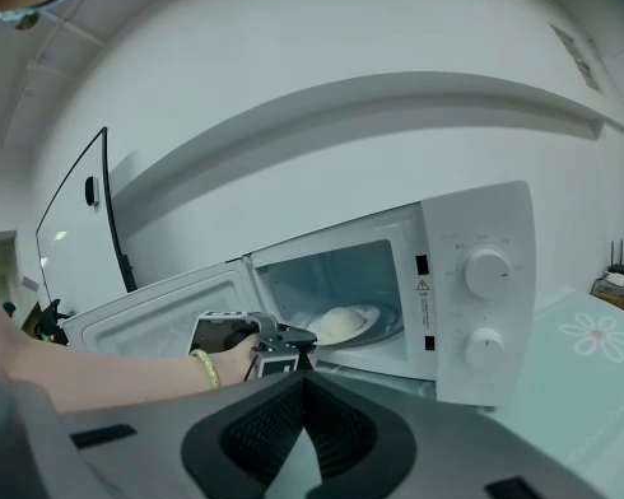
Tell me how much more distant the spot at (218, 201) is than the spot at (344, 265). Give it in meters. No need to be exact. Leave out the unit.
0.22
farther from camera: the dish or the spot at (285, 112)?
spot at (285, 112)
